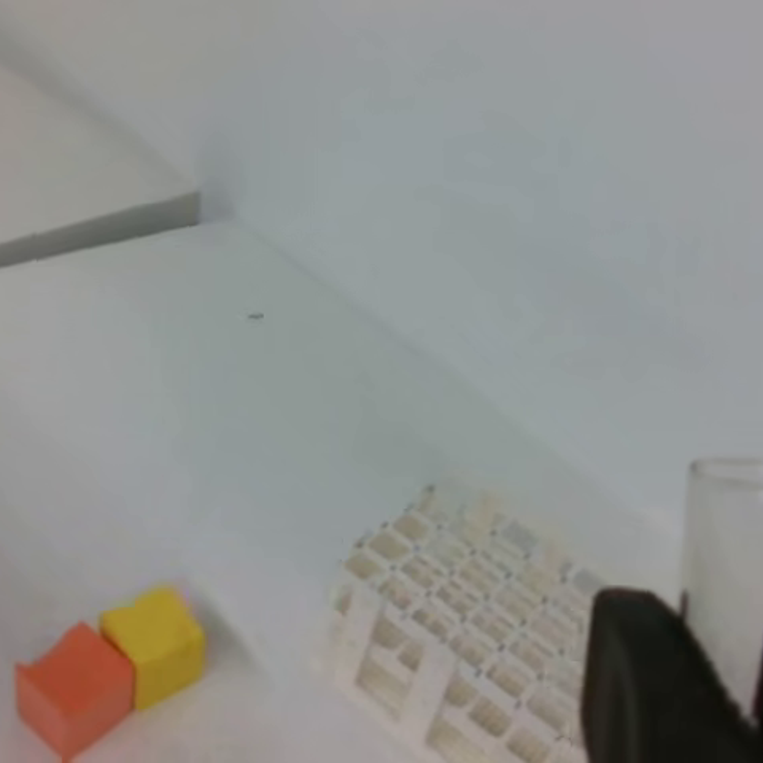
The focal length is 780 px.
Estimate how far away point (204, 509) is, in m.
0.533
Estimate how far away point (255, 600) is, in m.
0.480
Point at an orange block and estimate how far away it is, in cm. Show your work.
Pixel: (67, 703)
Edge pixels: (49, 652), (105, 731)
Apparent size = √((105 - 49)² + (731 - 652)²) = 97 px
True size ≈ 4.8 cm
Distance from the camera = focal length × true size / apparent size = 780 × 4.8 / 97 = 38.6 cm
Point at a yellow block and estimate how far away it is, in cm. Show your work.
Pixel: (156, 631)
Edge pixels: (136, 599), (178, 689)
Apparent size = √((178 - 136)² + (689 - 599)²) = 99 px
True size ≈ 5.2 cm
Distance from the camera = focal length × true size / apparent size = 780 × 5.2 / 99 = 41.0 cm
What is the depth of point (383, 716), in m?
0.425
